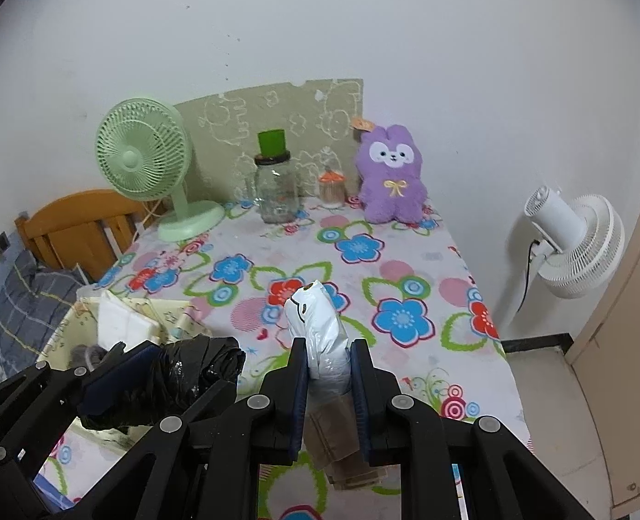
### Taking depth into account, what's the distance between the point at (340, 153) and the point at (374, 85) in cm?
18.2 cm

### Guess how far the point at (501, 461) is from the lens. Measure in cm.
4.6 cm

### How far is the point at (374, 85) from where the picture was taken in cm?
53.3 cm

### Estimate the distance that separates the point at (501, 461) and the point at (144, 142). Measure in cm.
57.3 cm

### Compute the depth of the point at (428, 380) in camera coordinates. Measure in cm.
27.1 cm

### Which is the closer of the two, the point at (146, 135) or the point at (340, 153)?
The point at (146, 135)

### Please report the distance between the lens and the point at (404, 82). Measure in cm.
51.8 cm

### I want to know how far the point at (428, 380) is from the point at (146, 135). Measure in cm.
56.9 cm

